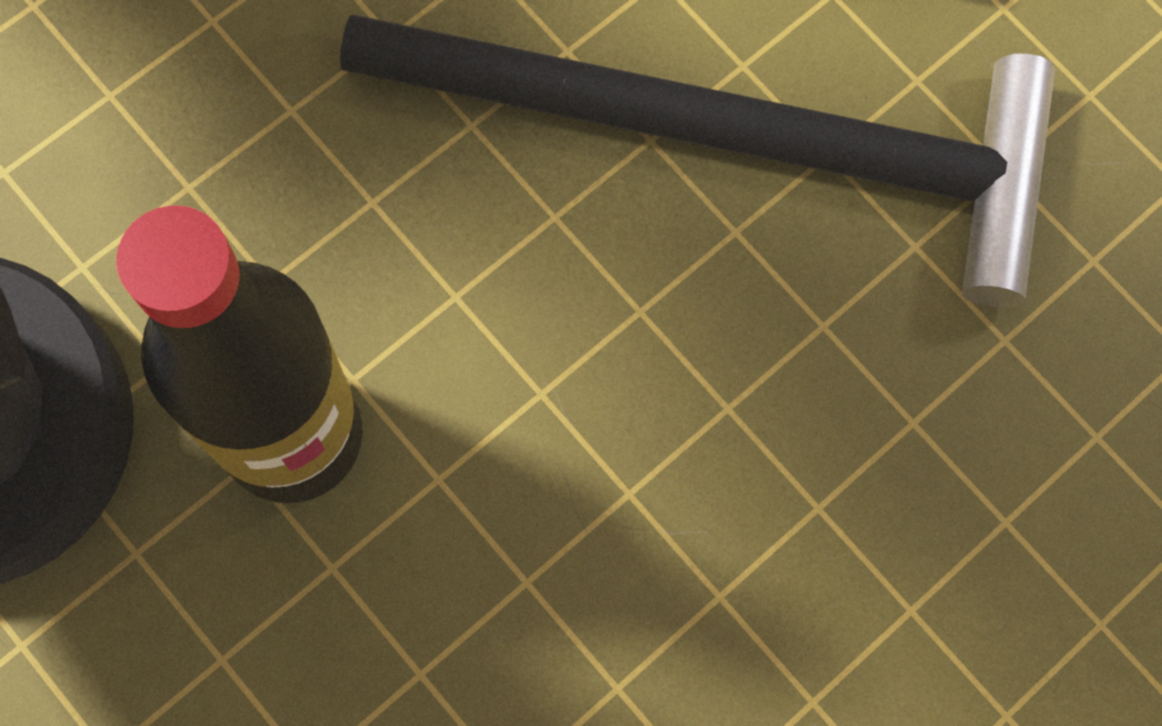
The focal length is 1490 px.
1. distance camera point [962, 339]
652 mm
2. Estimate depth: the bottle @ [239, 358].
454 mm
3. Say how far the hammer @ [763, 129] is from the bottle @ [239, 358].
283 mm
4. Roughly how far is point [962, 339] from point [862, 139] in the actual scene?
98 mm
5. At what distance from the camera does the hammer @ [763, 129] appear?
646 mm
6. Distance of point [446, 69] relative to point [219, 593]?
242 mm
